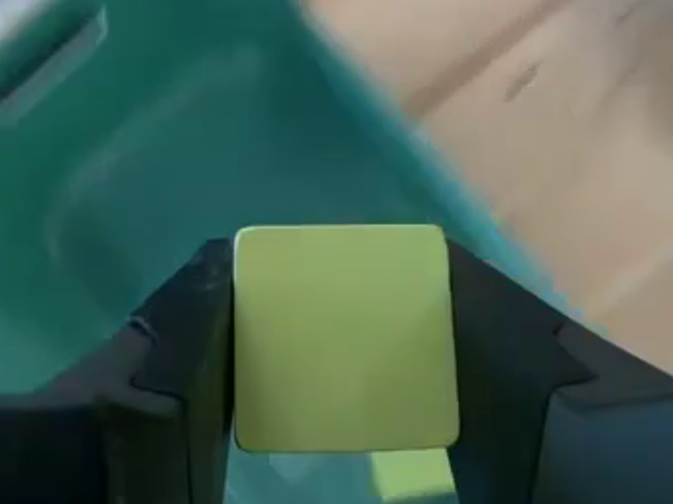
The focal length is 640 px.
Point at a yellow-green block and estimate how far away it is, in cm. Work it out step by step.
Pixel: (345, 375)
Opposite edges: (343, 228), (346, 452)
Size in pixels = √((346 − 343)² + (452 − 228)²) = 224 px
True size ≈ 2.9 cm
Depth = focal length × true size ÷ size in pixels = 640 × 2.9 ÷ 224 = 8.3 cm
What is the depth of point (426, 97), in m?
0.226
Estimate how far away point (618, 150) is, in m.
0.213
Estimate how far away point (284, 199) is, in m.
0.229
